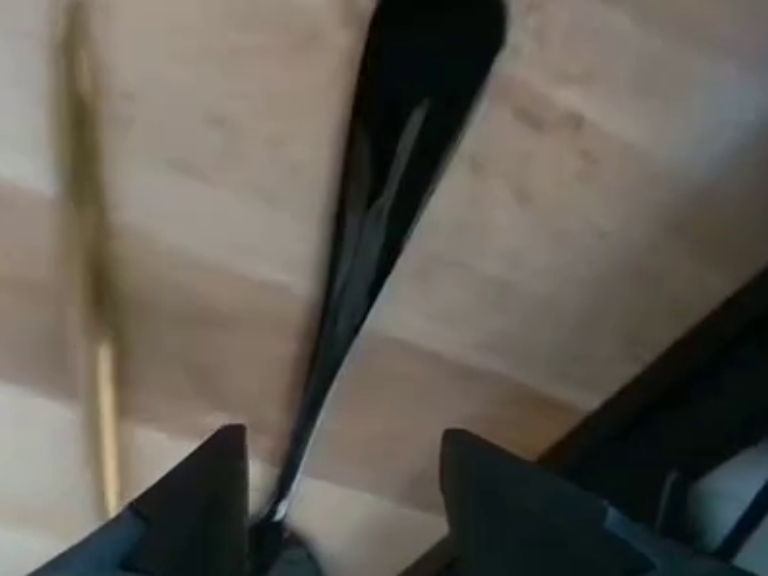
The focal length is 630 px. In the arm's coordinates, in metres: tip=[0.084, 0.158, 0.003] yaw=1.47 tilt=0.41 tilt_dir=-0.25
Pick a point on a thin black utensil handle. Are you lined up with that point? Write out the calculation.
Thin black utensil handle: pixel (434, 33)
Going straight down, the gripper lands at: (362, 391)
Error right in the picture ≈ 0.005 m
Error up in the picture ≈ 0.064 m
Picture right, in the arm's axes = (cos(yaw), sin(yaw)) = (cos(1.47), sin(1.47)) = (0.101, 0.995)
Picture up, in the arm's axes = (-sin(yaw), cos(yaw)) = (-0.995, 0.101)
Move = error right · picture right + error up · picture up = 0.005 · (0.101, 0.995) + 0.064 · (-0.995, 0.101) = (-0.063, 0.011) m
Goal = tip + move = (0.084, 0.158) + (-0.063, 0.011) = (0.021, 0.169) m
Length of the move = √((-0.063)² + 0.011²) = 0.064 m
Lined up (within 0.02 m)? 0.064 ≥ 0.02, so no
